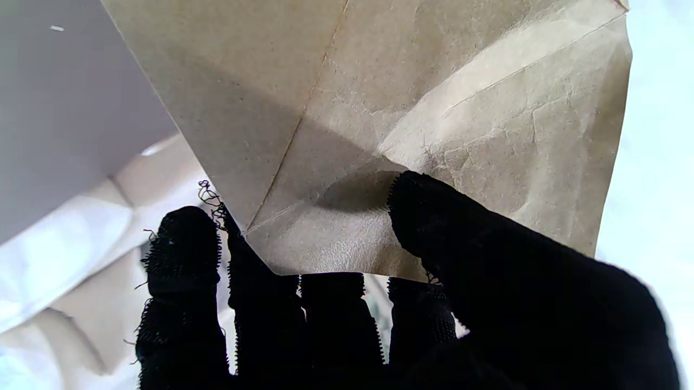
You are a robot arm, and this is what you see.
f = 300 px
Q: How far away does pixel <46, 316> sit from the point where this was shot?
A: 59.8 centimeters
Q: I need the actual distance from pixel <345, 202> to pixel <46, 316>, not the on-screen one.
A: 82.7 centimeters
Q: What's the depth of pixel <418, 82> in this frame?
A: 9.8 centimeters
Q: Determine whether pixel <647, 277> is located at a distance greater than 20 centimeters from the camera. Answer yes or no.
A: Yes
